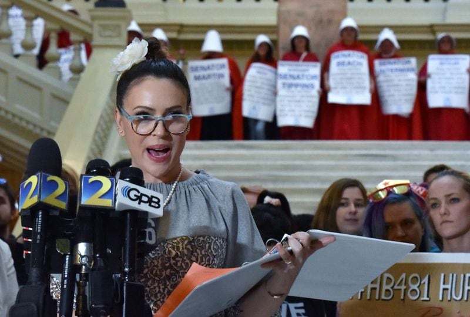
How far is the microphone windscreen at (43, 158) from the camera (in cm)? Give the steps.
Edge pixels: (52, 138), (24, 179)
True size: about 13.4 cm
Size in the image = sqrt((52 - 24)^2 + (179 - 138)^2) = 50 px
Focal length: about 1080 px
Distance from the camera = focal length * true size / size in the image = 1080 * 13.4 / 50 = 289.4 cm
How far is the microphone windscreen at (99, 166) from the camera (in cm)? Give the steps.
Edge pixels: (85, 167), (110, 169)
True size: about 6.6 cm
Size in the image = sqrt((110 - 85)^2 + (169 - 167)^2) = 25 px
Distance from the camera = focal length * true size / size in the image = 1080 * 6.6 / 25 = 285.1 cm
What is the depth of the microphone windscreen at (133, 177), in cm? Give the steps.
Edge pixels: (119, 173), (144, 181)
True size: about 7.1 cm
Size in the image = sqrt((144 - 119)^2 + (181 - 173)^2) = 26 px
Distance from the camera = focal length * true size / size in the image = 1080 * 7.1 / 26 = 294.9 cm
